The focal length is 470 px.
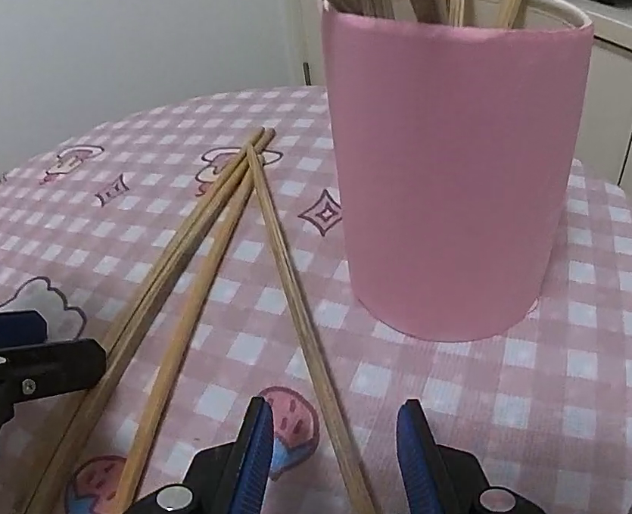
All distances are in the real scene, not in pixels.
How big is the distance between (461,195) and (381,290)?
54 millimetres

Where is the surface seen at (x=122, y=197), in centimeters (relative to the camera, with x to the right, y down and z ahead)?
(-11.8, -3.8, 26.8)

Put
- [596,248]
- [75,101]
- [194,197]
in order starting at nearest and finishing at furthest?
1. [596,248]
2. [194,197]
3. [75,101]

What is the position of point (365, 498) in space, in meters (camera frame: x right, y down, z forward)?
(0.014, 0.069, 0.122)

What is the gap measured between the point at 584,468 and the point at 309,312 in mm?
115

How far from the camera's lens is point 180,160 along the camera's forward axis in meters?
0.289

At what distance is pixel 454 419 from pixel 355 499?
41mm

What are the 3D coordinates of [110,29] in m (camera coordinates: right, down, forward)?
(-0.663, -0.748, 1.285)

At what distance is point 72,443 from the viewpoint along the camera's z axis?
0.475 feet

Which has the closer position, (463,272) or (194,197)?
(463,272)

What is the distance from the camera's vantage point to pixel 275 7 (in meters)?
1.537

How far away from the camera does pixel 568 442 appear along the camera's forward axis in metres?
0.124

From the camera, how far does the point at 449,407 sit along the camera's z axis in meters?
0.141

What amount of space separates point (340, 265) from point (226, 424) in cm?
8.3

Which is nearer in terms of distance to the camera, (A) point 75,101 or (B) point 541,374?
(B) point 541,374

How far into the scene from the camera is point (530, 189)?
0.120 meters

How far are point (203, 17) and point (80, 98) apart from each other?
49.1 cm

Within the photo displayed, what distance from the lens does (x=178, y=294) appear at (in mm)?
197

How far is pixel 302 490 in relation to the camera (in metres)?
0.127

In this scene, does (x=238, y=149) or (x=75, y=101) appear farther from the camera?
(x=75, y=101)

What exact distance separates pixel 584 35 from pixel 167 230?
0.204m

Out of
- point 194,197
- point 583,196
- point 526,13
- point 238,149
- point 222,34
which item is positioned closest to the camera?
point 526,13

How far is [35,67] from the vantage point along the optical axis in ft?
3.972
